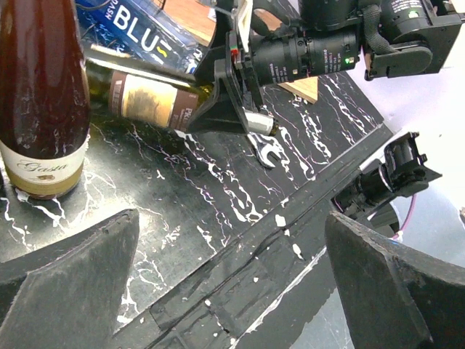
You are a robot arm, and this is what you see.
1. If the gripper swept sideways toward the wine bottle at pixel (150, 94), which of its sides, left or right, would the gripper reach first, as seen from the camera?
right
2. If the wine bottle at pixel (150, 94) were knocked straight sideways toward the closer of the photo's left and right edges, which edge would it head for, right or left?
left
